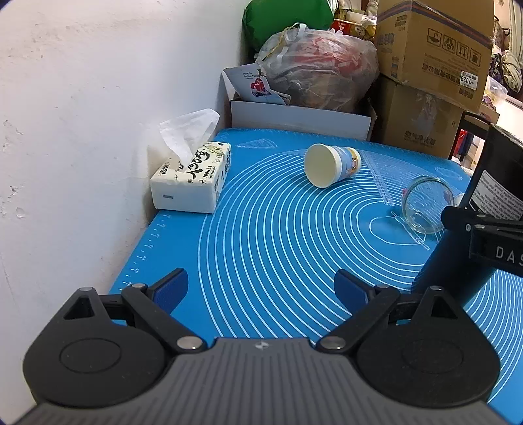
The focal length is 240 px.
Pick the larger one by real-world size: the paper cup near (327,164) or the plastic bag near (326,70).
The plastic bag.

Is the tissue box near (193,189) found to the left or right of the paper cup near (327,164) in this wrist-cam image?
Left.

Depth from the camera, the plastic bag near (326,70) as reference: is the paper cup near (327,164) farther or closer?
Closer.

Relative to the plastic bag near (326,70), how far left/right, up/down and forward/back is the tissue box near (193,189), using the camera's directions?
Left: 25.3cm / down: 34.5cm / back: 24.6cm.

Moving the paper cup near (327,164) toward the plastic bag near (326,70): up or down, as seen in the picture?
Up.

